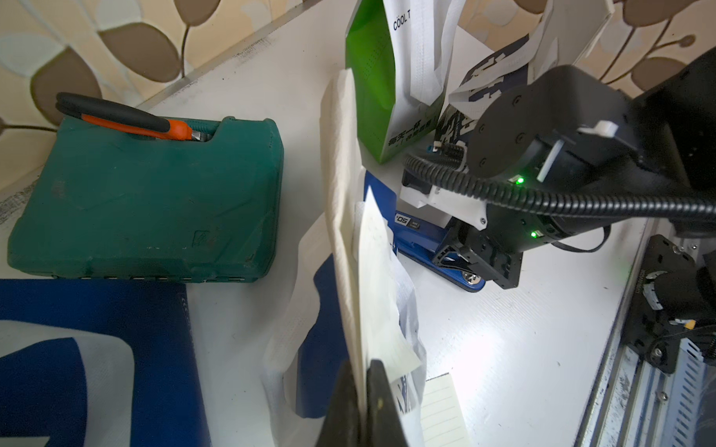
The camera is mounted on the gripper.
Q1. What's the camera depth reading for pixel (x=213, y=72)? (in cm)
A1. around 42.9 cm

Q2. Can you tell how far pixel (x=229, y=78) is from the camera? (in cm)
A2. around 42.9 cm

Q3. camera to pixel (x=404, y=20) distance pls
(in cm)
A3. around 24.2 cm

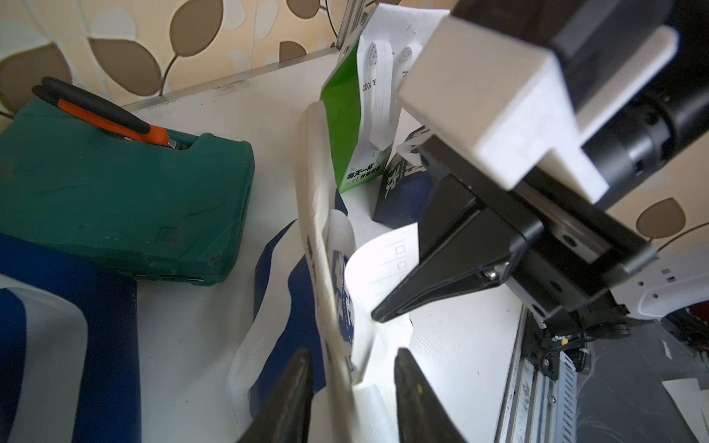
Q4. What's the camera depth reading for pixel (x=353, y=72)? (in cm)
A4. around 31.9 cm

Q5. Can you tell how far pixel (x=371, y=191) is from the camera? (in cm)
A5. around 48.4 cm

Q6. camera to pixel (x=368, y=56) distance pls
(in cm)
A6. around 29.0 cm

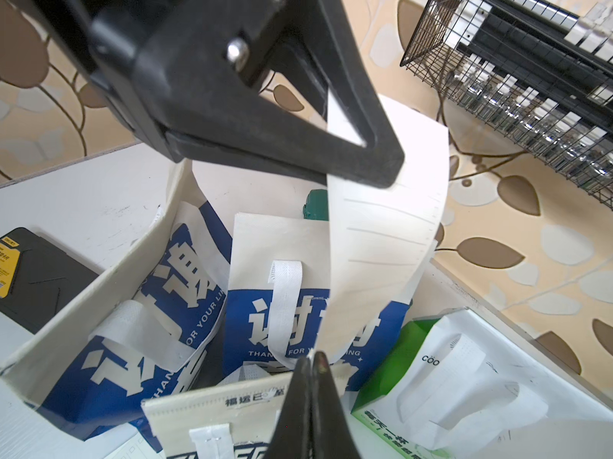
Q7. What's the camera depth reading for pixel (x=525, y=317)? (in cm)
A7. around 55.4 cm

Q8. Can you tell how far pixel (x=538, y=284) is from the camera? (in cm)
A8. around 50.9 cm

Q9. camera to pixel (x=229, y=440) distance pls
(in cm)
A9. around 19.1 cm

